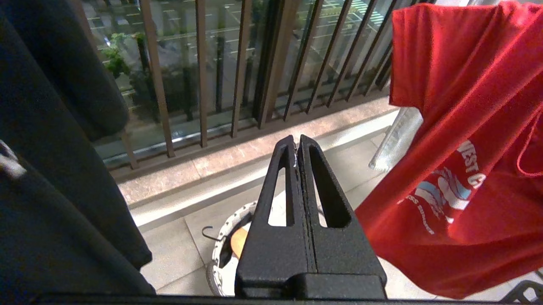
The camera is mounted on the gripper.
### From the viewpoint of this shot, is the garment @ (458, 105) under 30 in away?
yes

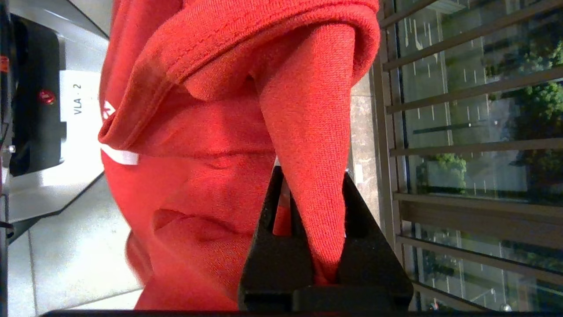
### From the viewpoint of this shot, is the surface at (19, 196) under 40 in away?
yes

